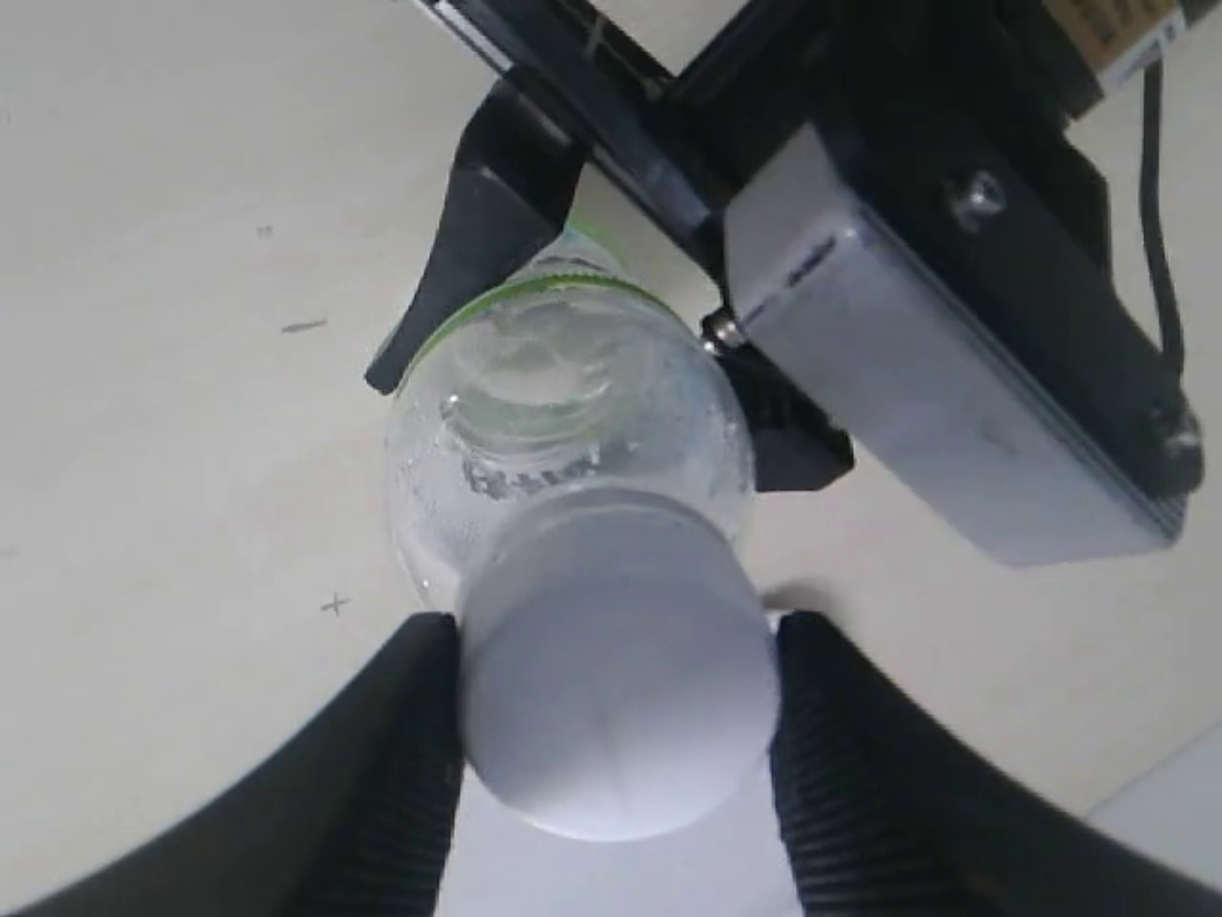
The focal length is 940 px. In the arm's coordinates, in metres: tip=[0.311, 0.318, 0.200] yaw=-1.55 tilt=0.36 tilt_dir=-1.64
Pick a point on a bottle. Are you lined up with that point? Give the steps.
Bottle: pixel (569, 476)
Going straight down, the gripper lands at: (371, 284)
Error right in the image ≈ 0.001 m
Error up in the image ≈ 0.017 m (as if seen from straight overhead; perspective puts the point's pixel below the landing spot)
Image right, in the arm's axes = (cos(yaw), sin(yaw)) = (cos(-1.55), sin(-1.55)) = (0.021, -1.000)
Image up, in the arm's axes = (-sin(yaw), cos(yaw)) = (1.000, 0.021)
Move = error right * image right + error up * image up = 0.001 * (0.021, -1.000) + 0.017 * (1.000, 0.021) = (0.017, -0.001) m
Target = tip + move = (0.311, 0.318) + (0.017, -0.001) = (0.328, 0.317) m
Length of the move = sqrt(0.017^2 + (-0.001)^2) = 0.017 m
Lined up (within 0.02 m)? 0.017 < 0.02, so yes
